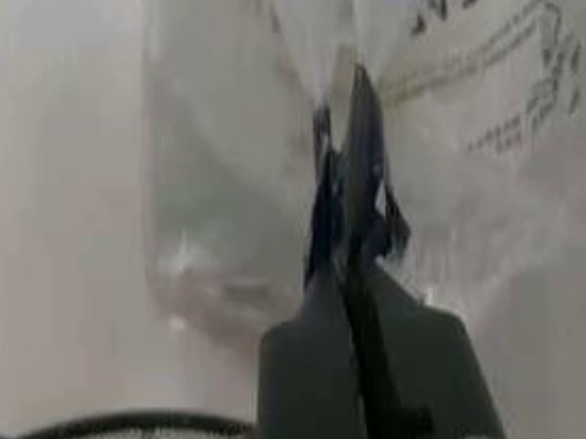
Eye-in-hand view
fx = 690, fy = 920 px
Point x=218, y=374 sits 69cm from the camera.
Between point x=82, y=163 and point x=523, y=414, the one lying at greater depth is point x=82, y=163.
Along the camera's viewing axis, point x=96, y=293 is 72cm out.
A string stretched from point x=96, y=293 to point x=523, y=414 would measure 43cm.
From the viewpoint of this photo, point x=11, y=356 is 77cm away.
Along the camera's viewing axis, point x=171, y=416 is 71cm out.
